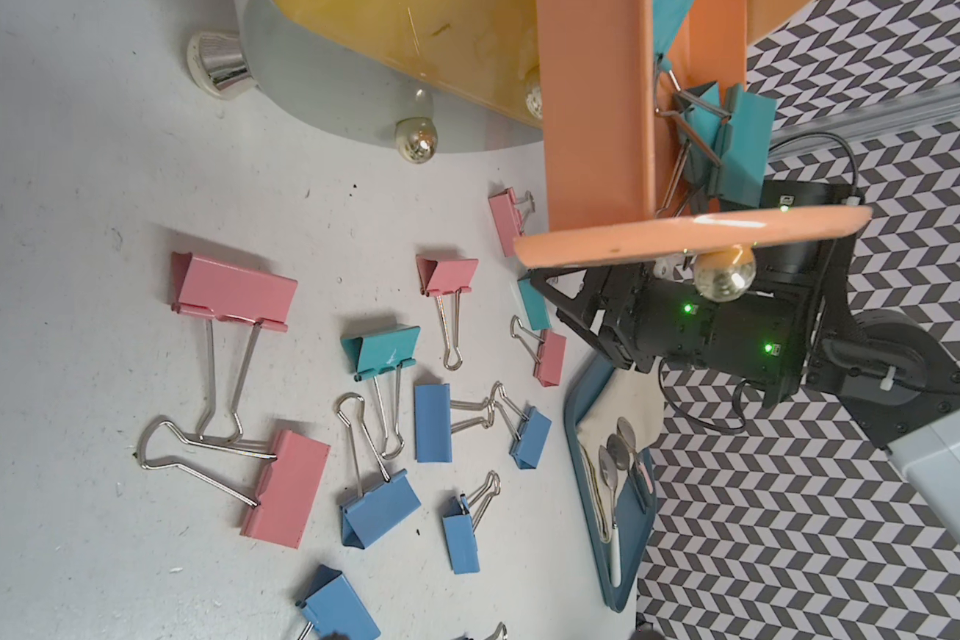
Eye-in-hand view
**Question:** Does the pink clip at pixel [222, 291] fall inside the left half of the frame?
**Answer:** yes

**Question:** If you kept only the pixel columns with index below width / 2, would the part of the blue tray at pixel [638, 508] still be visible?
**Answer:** no

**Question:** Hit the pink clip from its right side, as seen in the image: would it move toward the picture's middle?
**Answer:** no

